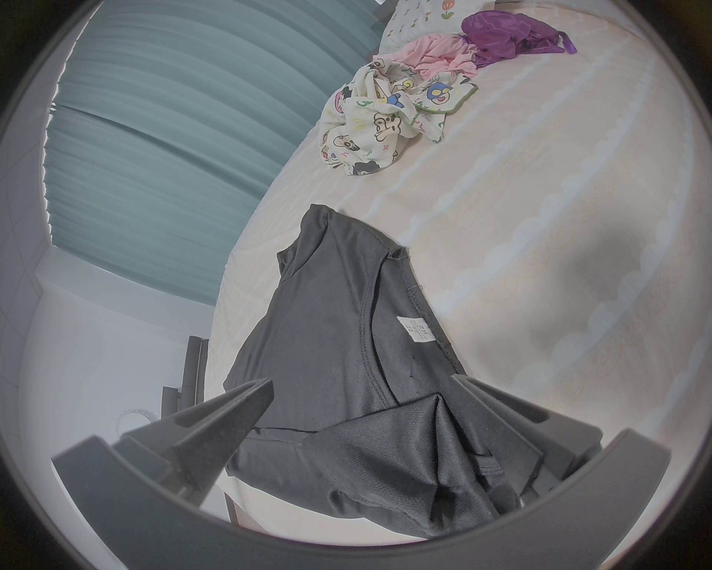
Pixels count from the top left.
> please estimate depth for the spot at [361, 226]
22.4 centimeters
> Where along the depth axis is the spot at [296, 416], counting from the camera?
21.3 centimeters
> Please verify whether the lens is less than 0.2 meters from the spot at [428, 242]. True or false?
true
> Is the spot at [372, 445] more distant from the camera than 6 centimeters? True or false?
true
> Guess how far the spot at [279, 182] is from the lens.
82.5 centimeters
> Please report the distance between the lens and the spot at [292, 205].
49.8 centimeters
